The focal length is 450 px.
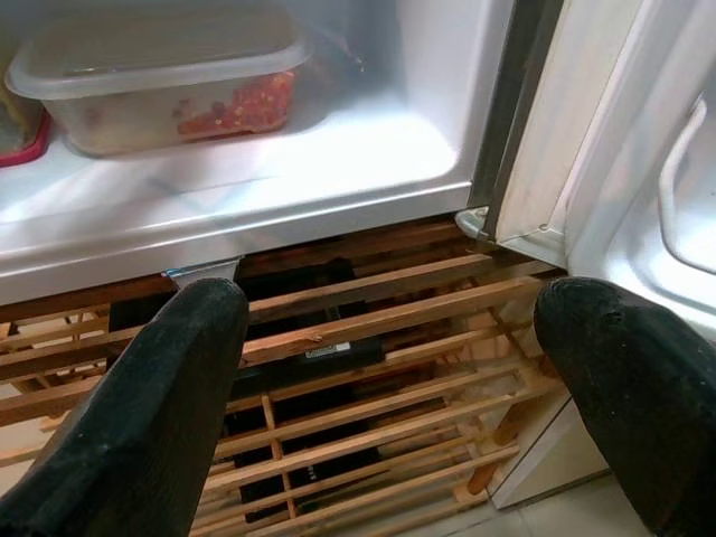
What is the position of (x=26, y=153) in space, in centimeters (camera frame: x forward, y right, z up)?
(29.9, -22.1, 7.3)

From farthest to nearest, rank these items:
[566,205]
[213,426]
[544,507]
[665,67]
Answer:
[544,507]
[566,205]
[665,67]
[213,426]

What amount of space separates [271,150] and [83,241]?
131 mm

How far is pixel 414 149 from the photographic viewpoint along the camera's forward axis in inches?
12.38

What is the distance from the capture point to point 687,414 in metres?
0.06

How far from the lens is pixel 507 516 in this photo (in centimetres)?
80.4

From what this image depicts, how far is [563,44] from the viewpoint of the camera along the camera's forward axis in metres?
0.20

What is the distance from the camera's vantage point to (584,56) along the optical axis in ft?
0.62

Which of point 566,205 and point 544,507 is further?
point 544,507

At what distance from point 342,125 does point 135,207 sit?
15.6 cm

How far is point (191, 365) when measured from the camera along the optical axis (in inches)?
2.70

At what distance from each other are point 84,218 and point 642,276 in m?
0.29

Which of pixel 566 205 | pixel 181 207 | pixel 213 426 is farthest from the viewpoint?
pixel 181 207

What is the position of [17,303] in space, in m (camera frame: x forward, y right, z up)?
(0.265, -0.202, -0.024)

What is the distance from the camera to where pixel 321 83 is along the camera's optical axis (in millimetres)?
382

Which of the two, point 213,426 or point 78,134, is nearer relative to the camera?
point 213,426

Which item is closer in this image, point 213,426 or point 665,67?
point 213,426

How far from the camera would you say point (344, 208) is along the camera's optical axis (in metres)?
0.29

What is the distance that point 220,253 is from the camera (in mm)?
277

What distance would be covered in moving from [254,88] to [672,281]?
0.26 meters

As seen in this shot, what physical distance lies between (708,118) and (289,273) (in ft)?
0.76

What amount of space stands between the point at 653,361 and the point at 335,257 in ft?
0.81

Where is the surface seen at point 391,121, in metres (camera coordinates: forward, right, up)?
(0.341, 0.025, 0.108)
